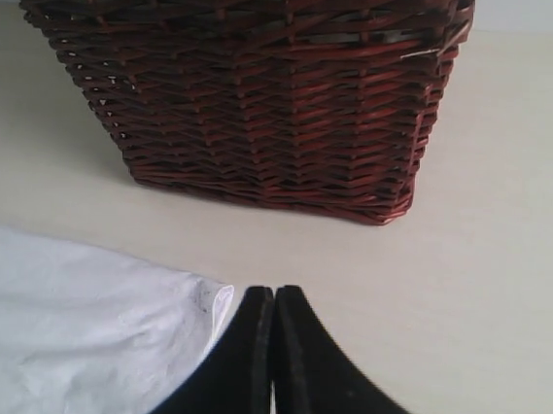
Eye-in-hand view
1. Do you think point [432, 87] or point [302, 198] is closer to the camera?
In this photo, of point [432, 87] and point [302, 198], the one closer to the camera is point [432, 87].
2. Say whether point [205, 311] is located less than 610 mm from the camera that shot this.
yes
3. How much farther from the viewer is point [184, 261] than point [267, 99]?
Compared with point [267, 99], point [184, 261] is farther from the lens by 120 mm.
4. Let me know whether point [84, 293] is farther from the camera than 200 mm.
yes
